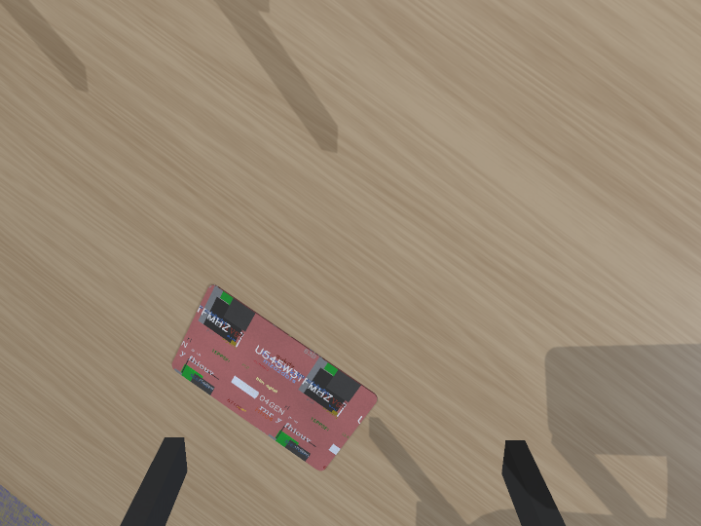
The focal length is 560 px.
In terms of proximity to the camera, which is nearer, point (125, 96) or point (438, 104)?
point (438, 104)

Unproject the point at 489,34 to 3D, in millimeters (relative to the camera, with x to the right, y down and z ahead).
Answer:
(43, -70, 171)

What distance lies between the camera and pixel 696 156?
6.54 inches

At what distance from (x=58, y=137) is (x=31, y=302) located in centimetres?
9.0

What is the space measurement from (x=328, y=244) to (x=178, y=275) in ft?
0.238

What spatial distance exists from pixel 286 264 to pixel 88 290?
0.105 metres

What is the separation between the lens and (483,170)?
7.34 inches

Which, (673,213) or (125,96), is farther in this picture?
(125,96)

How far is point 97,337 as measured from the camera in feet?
0.887

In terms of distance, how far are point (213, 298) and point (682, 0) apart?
19.3 centimetres

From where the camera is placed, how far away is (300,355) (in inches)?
9.29

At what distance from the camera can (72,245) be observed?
0.254 meters

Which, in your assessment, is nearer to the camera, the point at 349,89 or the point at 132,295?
the point at 349,89

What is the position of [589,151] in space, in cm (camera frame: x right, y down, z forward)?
(7.5, -3.5, 17.5)

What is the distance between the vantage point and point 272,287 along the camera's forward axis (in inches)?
9.02

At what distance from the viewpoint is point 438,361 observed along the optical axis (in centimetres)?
21.8

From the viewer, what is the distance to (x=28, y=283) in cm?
27.1
